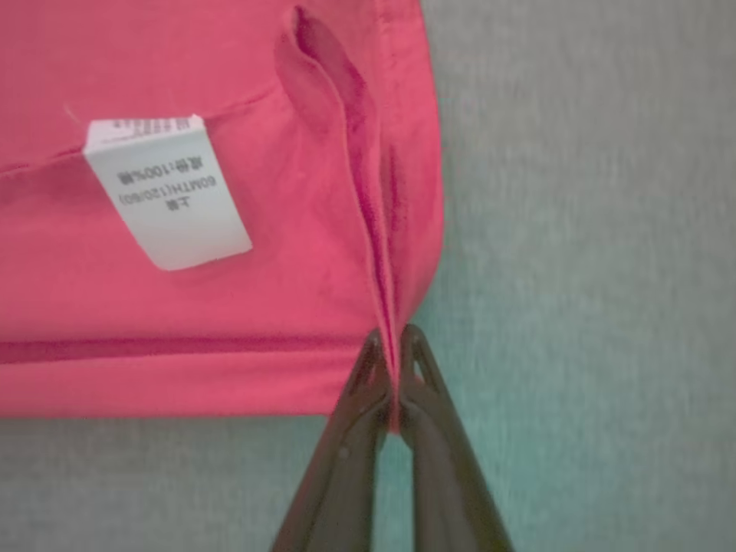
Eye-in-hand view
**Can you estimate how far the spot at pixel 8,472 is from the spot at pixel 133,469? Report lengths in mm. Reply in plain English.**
A string stretched from the spot at pixel 133,469 to the spot at pixel 8,472 would measure 40 mm.

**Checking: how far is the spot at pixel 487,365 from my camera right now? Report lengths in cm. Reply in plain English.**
In this image, the depth of the spot at pixel 487,365 is roughly 12 cm.

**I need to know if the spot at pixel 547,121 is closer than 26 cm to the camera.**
yes

